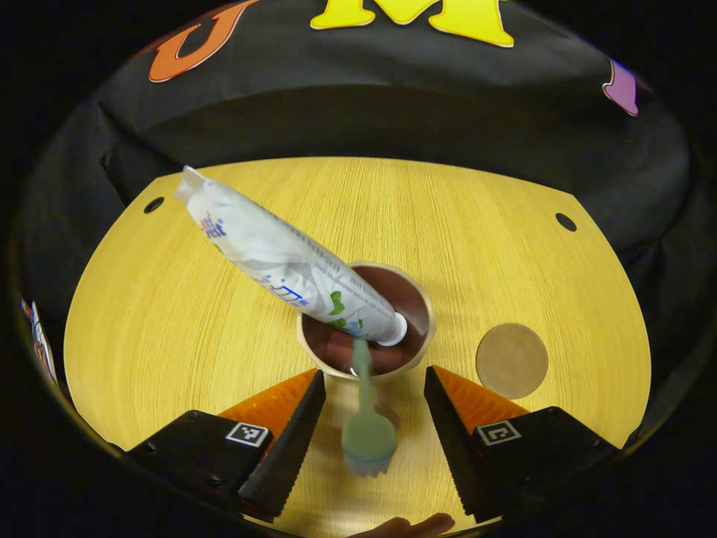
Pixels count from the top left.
Tell me how far into the scene pixel <423, 160> sits, measured from the camera.
=> 40.3 cm
Depth to pixel <447, 396>, please.
=> 10.4 cm
Taking depth into account, what's the distance between pixel <505, 386> and pixel <537, 339>?
=> 7.4 cm
How much distance separates the camera from pixel <537, 339>?
=> 19.9 cm
How far away does pixel <240, 323> sit from the point where this was shot?
=> 22.4 cm
Tell me how far into the scene pixel <187, 376> sits, measured from the camera.
=> 18.1 cm
I need to know if pixel <548, 237> is closer than 23 cm to the camera.
=> no
What distance separates pixel <505, 386> from the camera?
=> 17.3 cm
